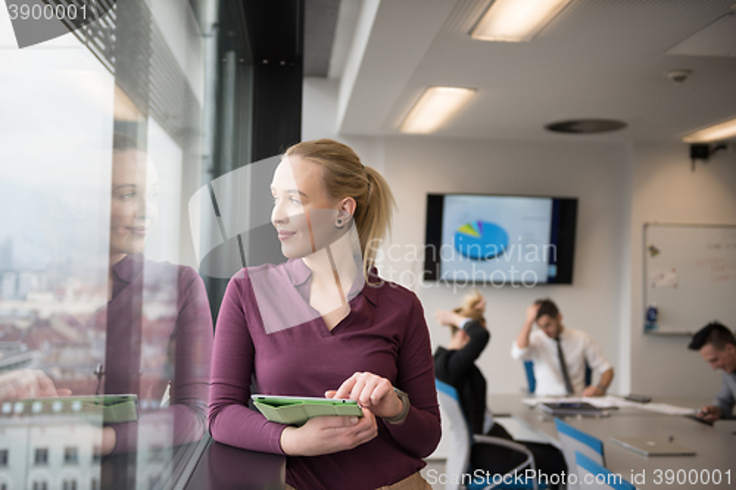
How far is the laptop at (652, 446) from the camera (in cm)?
251.0
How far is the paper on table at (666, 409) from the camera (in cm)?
340.4
